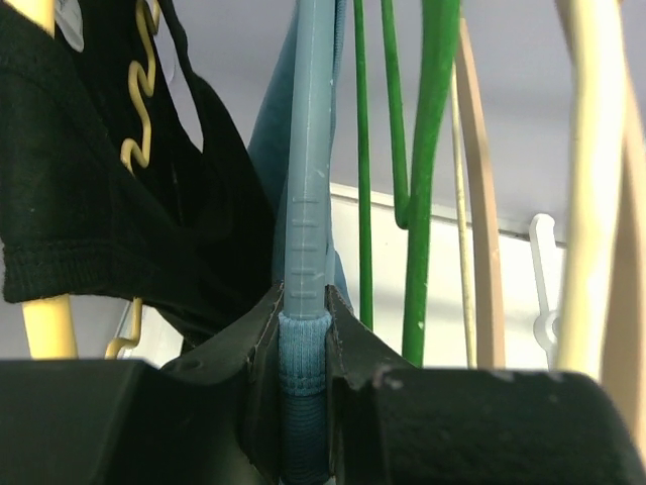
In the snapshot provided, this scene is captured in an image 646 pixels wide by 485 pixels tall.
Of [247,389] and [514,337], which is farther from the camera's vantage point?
[514,337]

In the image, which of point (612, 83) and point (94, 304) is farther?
point (94, 304)

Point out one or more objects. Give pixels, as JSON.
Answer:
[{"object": "green hanger", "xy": [429, 152]}]

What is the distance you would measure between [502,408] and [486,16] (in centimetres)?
44.1

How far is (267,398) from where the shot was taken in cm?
8.7

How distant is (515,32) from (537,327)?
39.3cm

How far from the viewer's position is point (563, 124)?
18.70 inches

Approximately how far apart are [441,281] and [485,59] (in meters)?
0.305

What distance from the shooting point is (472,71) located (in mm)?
266

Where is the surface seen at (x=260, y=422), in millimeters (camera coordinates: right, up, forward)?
(-12, -35, 78)

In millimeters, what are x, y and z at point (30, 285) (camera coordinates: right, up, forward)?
(-83, -11, 112)

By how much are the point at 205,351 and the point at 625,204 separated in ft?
0.465

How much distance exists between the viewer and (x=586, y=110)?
121 millimetres

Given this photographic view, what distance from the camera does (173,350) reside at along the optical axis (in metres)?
0.498

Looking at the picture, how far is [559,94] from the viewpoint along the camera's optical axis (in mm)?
439

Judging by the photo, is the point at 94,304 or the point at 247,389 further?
the point at 94,304

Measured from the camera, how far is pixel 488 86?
44.6 cm

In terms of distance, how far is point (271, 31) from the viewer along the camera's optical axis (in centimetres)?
46.1
